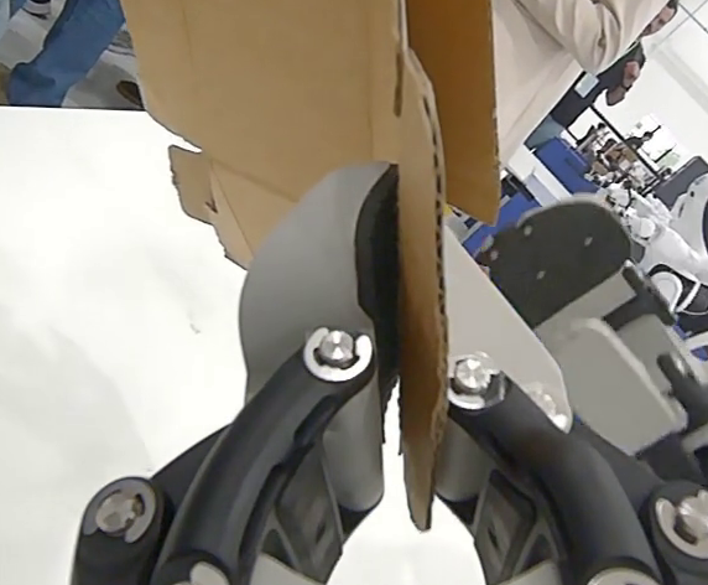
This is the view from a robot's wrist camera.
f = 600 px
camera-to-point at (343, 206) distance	108 millimeters
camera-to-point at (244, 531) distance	71 millimeters
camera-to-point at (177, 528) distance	71 millimeters
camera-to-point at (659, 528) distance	70 millimeters
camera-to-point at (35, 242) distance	414 millimeters
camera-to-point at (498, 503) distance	85 millimeters
